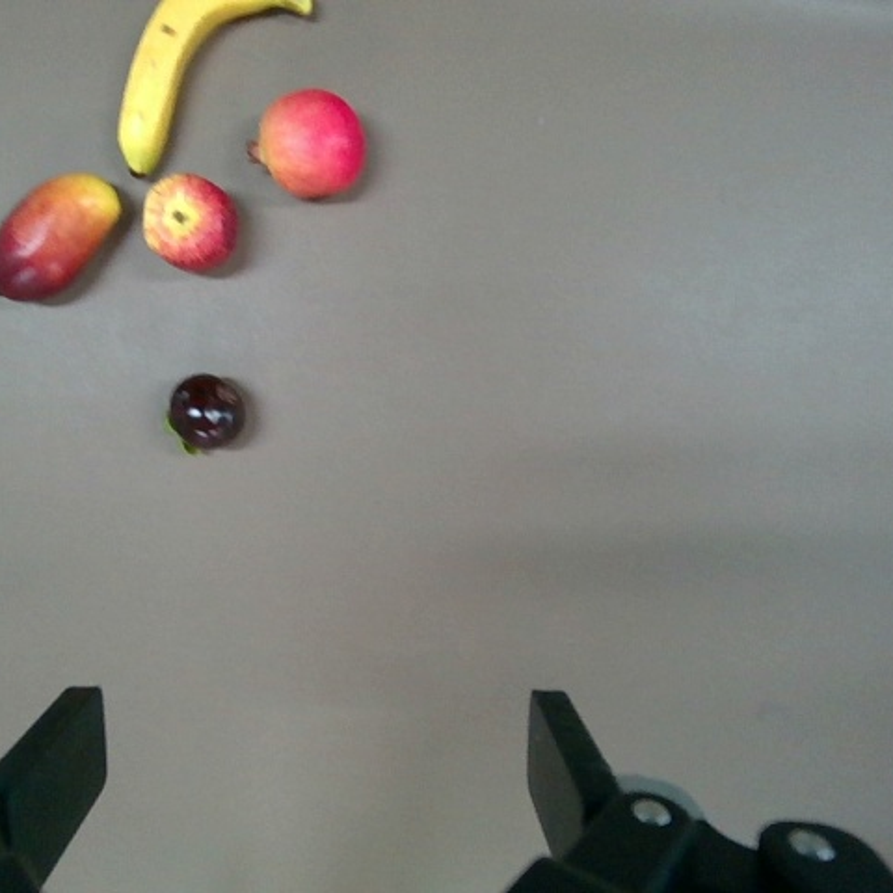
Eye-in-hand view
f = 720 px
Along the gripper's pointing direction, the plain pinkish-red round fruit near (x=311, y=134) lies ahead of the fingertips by 37 cm.
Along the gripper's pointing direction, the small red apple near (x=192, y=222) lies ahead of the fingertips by 38 cm.
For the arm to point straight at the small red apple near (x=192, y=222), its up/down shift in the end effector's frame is 20 cm up.
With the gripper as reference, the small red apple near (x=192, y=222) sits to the left.
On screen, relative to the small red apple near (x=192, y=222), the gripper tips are lower.
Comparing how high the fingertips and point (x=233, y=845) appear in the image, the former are higher.
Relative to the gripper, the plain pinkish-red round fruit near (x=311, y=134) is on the left.
